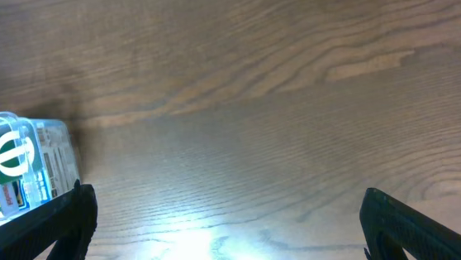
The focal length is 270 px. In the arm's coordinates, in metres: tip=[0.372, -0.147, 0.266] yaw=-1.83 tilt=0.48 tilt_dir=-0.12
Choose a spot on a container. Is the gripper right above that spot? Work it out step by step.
Container: pixel (14, 177)
Spot straight below the gripper: (242, 144)
Offset right in the image: about -0.278 m
Offset up in the image: about -0.039 m
Image right, in the arm's axes = (cos(yaw), sin(yaw)) = (cos(-1.83), sin(-1.83)) = (-0.256, -0.967)
Image up, in the arm's axes = (-sin(yaw), cos(yaw)) = (0.967, -0.256)
Move = offset right * image right + offset up * image up = -0.278 * (-0.256, -0.967) + (-0.039) * (0.967, -0.256) = (0.033, 0.279) m
Goal = tip + move = (0.372, -0.147) + (0.033, 0.279) = (0.405, 0.132) m
Distance to move = sqrt(0.033^2 + 0.279^2) = 0.281 m
Lined up (within 0.02 m)? 0.281 >= 0.02, so no
